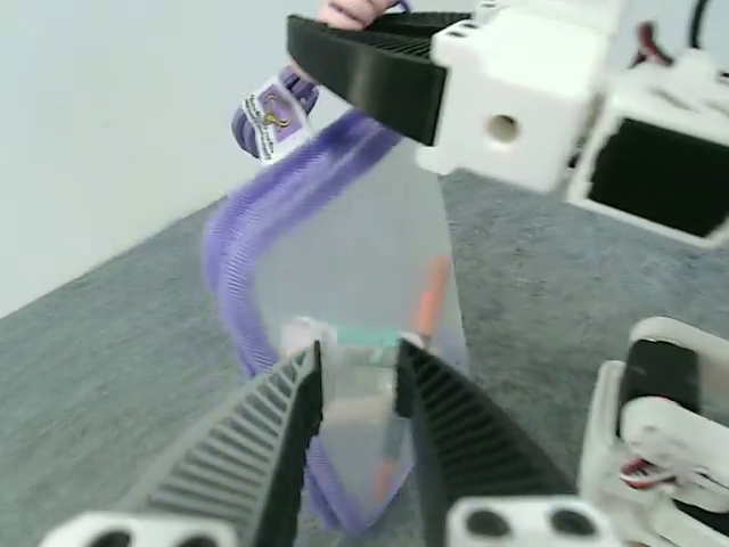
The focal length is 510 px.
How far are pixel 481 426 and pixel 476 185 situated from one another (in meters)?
0.545

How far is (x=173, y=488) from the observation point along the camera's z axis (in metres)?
0.083

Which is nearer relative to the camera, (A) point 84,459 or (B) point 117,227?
(A) point 84,459

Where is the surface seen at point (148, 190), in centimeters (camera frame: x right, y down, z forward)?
(-23.7, -9.0, 57.3)

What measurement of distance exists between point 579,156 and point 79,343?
440 mm

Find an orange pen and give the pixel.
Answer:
(429,301)

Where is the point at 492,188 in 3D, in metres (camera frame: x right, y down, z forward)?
(0.153, -0.098, 0.605)

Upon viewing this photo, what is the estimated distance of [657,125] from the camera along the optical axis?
133mm

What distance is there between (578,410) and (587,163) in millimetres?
247

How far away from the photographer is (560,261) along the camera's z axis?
0.480 m

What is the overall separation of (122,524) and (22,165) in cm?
50.1

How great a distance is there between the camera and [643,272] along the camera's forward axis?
1.494ft

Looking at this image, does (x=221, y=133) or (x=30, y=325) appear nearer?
(x=30, y=325)

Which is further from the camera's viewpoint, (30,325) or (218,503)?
(30,325)

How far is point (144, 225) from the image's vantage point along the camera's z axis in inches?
22.76

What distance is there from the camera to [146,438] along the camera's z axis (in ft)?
1.175

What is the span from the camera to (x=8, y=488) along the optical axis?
0.335 metres

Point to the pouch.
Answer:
[343,252]

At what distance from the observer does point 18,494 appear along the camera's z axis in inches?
13.03
